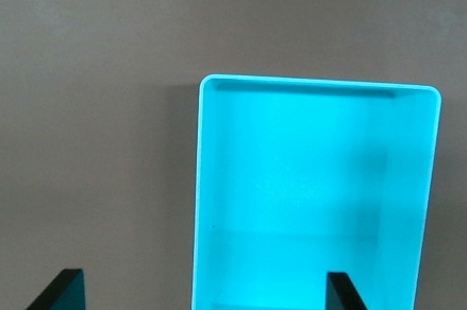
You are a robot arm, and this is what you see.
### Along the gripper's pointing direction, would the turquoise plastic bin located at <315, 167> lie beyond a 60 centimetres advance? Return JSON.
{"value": false}

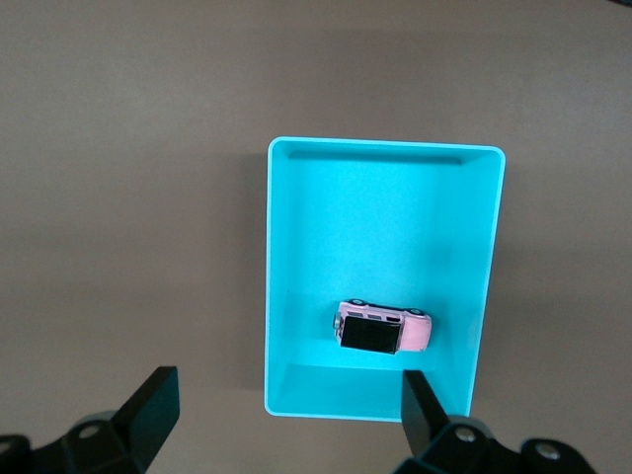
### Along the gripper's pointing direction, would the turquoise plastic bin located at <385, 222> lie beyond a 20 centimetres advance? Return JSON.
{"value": true}

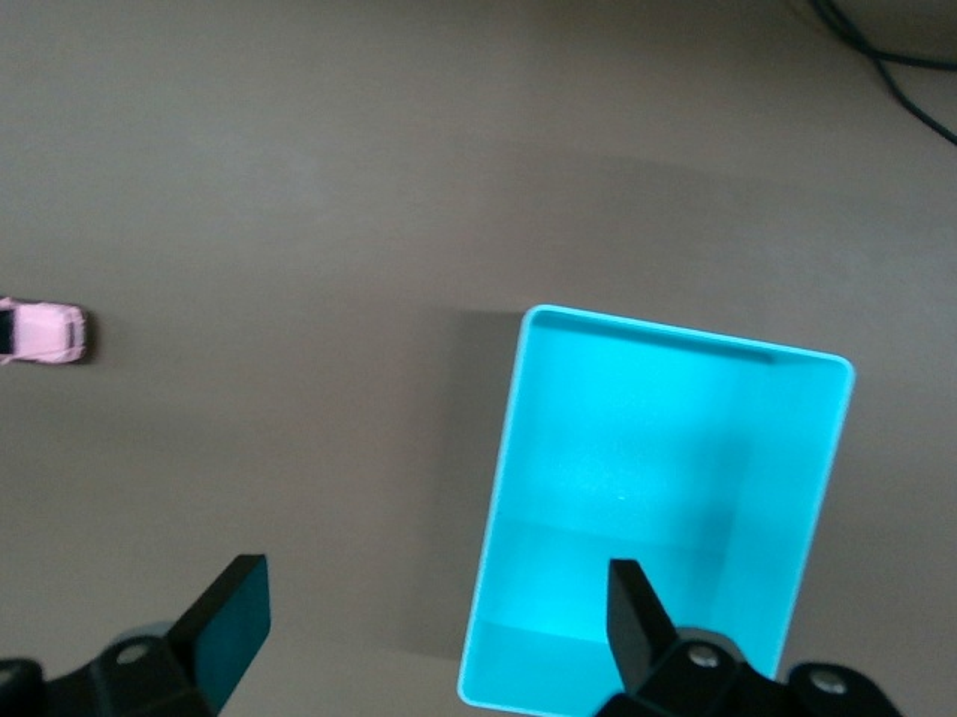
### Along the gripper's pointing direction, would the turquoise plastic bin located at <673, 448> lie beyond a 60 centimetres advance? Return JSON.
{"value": false}

